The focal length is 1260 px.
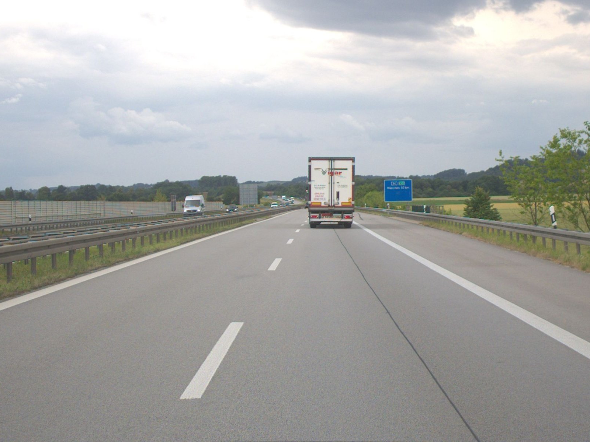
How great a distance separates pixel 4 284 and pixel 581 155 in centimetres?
3820

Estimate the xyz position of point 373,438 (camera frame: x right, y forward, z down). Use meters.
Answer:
(0.50, 8.05, 1.38)

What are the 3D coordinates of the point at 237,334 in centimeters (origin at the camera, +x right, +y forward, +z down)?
(-65, 1424, 127)

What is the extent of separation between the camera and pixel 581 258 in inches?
1192

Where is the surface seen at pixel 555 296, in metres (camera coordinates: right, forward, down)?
(4.12, 19.94, 1.19)

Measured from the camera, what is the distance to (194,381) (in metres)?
10.5

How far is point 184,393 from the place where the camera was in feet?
33.0

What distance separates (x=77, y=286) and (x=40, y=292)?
1.69m

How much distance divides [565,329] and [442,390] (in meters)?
5.22

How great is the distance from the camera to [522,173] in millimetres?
73236

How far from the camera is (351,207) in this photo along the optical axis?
69.9 m

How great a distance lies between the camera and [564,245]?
37.2m

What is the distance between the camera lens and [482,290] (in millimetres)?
21229

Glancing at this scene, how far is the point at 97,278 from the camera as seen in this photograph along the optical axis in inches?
949

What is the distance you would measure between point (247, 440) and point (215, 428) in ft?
1.53

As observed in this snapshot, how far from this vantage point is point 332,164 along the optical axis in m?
69.9

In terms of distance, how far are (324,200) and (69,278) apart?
46.3 m
